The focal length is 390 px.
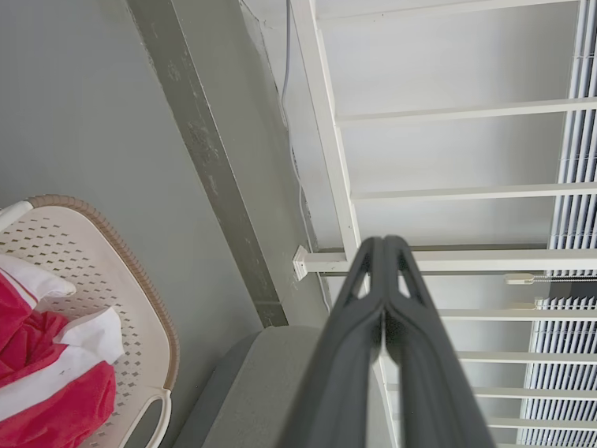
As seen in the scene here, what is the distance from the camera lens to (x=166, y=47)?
0.672 m

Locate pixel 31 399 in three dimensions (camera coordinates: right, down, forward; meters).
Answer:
(-0.245, 0.163, 0.389)

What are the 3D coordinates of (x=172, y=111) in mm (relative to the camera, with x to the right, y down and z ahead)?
(-222, -202, 735)

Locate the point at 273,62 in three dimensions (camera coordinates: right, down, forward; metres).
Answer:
(-0.060, -0.396, 0.965)

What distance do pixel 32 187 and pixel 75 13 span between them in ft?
0.813

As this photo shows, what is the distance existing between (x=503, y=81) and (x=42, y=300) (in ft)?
3.178

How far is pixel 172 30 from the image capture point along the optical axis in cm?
65.3

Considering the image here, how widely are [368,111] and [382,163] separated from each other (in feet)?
0.500

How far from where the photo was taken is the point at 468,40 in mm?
838

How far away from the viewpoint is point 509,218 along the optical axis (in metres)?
1.023

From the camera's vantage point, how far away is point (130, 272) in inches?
18.32

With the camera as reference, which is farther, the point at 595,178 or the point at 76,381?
the point at 595,178

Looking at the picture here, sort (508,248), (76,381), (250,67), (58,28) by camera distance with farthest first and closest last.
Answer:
1. (508,248)
2. (250,67)
3. (58,28)
4. (76,381)

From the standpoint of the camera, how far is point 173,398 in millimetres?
695

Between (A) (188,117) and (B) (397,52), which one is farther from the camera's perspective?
(B) (397,52)

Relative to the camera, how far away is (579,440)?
1177mm

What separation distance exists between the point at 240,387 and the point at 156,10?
0.628 m

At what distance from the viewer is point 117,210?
0.618 meters

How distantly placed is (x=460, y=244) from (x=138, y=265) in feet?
3.045

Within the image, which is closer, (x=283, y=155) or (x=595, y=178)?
(x=595, y=178)

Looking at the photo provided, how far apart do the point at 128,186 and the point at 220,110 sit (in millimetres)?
219

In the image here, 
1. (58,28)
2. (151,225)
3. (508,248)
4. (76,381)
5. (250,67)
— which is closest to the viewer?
(76,381)

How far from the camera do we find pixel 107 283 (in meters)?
0.478
